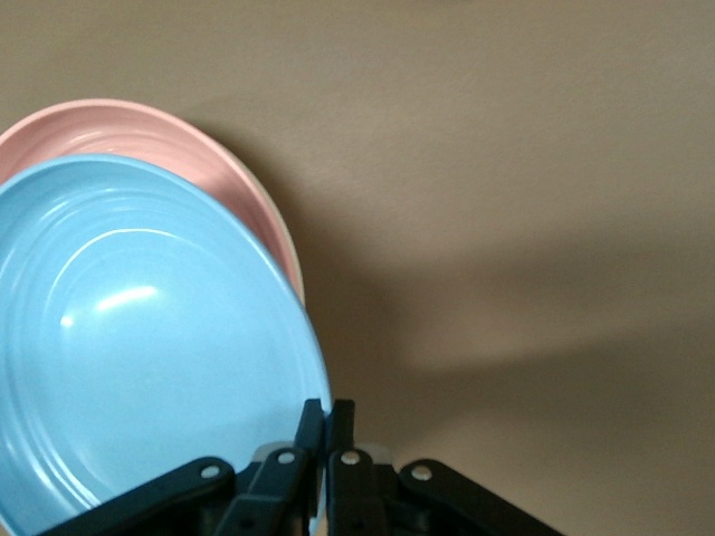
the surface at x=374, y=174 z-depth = 22.8 cm
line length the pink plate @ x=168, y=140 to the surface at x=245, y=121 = 4.4 cm
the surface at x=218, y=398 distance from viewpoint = 17.0 cm
